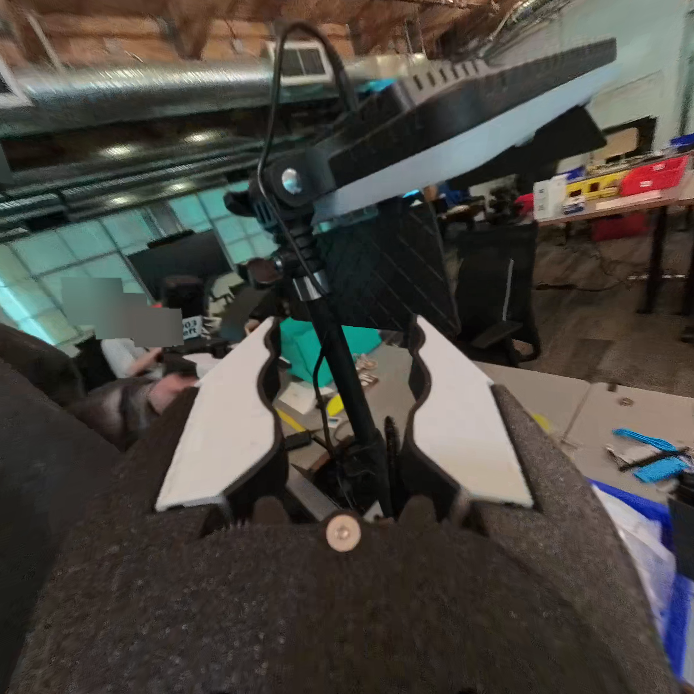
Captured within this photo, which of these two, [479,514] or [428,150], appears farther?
[428,150]

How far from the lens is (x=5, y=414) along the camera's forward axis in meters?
0.23

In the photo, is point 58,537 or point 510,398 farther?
point 58,537

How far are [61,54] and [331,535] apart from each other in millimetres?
4240

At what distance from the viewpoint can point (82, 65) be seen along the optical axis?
213.2 centimetres

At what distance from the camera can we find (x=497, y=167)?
253 millimetres

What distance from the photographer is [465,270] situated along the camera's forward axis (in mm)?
1527

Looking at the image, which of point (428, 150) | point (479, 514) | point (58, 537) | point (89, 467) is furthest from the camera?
point (89, 467)

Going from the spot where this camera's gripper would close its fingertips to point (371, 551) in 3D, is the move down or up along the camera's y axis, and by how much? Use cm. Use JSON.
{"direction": "down", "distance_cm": 5.0}

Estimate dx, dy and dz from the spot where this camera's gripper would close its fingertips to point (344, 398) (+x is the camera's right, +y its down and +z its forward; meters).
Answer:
(-0.002, 0.063, 0.114)

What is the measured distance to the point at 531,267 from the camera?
4.083 ft

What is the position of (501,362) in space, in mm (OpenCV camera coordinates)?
(697, 71, 1317)

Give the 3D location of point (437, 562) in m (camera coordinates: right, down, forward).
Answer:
(0.015, 0.035, 0.048)

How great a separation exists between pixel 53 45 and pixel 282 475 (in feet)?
13.91

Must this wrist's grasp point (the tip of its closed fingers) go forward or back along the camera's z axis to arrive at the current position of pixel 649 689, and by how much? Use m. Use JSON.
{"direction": "back", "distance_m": 0.113}

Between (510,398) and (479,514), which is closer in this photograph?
(479,514)

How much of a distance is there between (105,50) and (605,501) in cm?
446.0

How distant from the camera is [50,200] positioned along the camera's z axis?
13.845 feet

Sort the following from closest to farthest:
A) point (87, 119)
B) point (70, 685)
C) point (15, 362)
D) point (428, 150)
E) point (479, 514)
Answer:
point (70, 685) < point (479, 514) < point (428, 150) < point (15, 362) < point (87, 119)

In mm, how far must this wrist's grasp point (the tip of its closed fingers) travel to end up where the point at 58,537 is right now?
278

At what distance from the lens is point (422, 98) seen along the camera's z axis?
124 millimetres

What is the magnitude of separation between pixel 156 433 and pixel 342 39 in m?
5.77

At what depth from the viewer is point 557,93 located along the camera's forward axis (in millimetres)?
134

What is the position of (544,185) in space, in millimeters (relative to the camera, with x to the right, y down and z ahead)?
(1428, -1164, 2105)

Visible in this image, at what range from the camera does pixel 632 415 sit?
0.69 m

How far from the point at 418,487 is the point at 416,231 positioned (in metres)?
0.13

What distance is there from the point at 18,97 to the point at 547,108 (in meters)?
3.17
